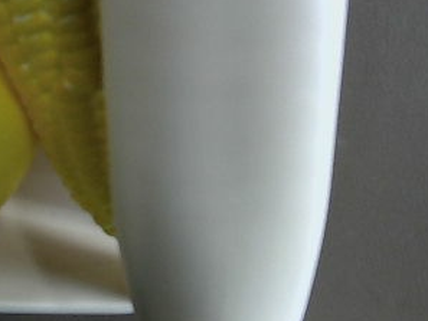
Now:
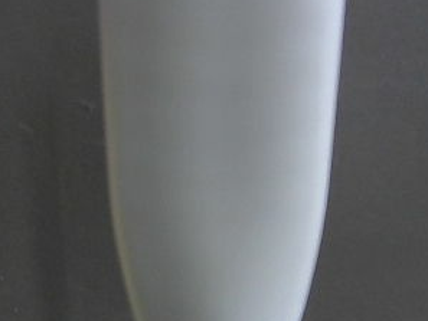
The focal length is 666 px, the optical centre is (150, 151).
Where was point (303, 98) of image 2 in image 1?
moved
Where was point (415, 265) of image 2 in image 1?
out of view
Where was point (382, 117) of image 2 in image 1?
out of view
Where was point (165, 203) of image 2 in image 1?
moved
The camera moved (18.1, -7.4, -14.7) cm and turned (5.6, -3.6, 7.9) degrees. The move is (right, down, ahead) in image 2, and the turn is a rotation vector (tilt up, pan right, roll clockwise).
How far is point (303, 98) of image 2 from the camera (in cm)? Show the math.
In image 1: it moved, so can't triangulate
Depth ≈ 12.4 cm
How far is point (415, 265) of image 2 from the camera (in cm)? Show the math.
In image 1: out of view, so can't triangulate
Depth ≈ 31.6 cm
